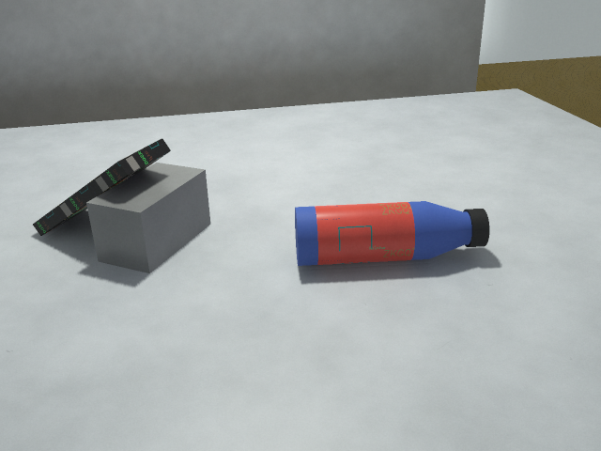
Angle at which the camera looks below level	27°
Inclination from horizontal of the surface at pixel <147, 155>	57°
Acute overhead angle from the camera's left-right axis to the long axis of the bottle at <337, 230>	4°
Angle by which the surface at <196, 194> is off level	90°
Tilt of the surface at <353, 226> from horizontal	49°
